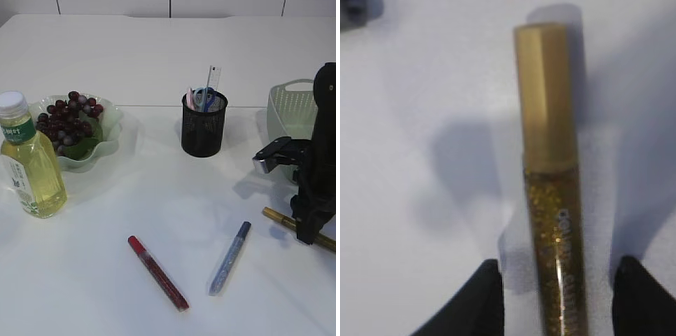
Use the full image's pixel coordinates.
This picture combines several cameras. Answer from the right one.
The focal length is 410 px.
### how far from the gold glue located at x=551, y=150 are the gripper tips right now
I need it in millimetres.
43

